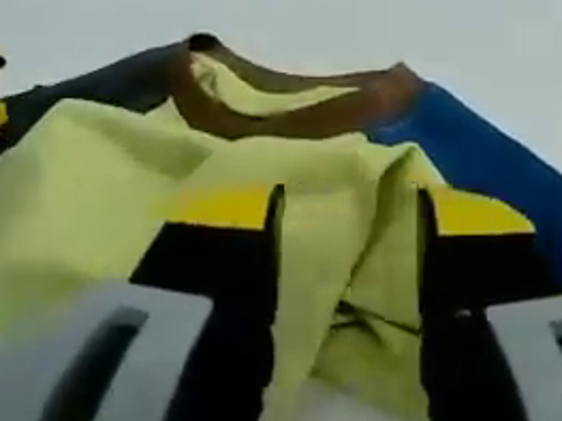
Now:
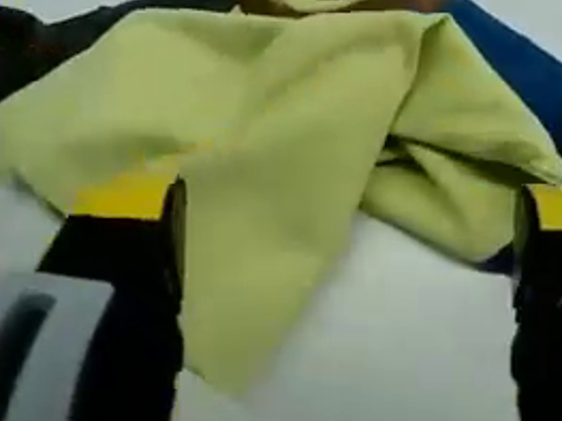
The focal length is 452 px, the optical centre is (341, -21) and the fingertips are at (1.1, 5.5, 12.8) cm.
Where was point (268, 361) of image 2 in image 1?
out of view
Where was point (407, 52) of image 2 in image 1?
[362, 197]
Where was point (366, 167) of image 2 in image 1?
[318, 336]
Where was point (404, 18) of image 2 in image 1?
[359, 150]
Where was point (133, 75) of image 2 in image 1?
[57, 187]
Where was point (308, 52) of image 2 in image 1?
[245, 184]
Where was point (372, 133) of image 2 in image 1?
[323, 298]
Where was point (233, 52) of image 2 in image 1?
[160, 164]
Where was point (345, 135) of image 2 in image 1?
[291, 297]
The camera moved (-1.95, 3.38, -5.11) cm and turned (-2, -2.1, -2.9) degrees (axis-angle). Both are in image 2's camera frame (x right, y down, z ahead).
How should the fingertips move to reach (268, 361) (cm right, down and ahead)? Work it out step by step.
Same point in image 1: out of view, so can't triangulate
Estimated depth ≈ 11.7 cm
Right of the camera ≈ -2.6 cm
Down from the camera ≈ 13.7 cm
Offset = (right, down, depth) - fingertips = (-2.6, 13.7, 11.7) - (1.1, 5.5, 12.8) = (-3.7, 8.2, -1.1) cm
Between the fingers? no
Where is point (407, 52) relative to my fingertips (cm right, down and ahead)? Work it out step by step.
Same point in image 1: (362, 197)
Lens distortion: too large to triangulate
Estimated depth ≈ 18.3 cm
Right of the camera = (x - centre x) · depth / focal length = (407 - 341) · 18.3 / 452 = 2.7 cm
Down from the camera = (y - centre y) · depth / focal length = (52 - (-21)) · 18.3 / 452 = 3.0 cm
Offset = (right, down, depth) - fingertips = (2.7, 3.0, 18.3) - (1.1, 5.5, 12.8) = (1.6, -2.5, 5.5) cm
Between the fingers? no
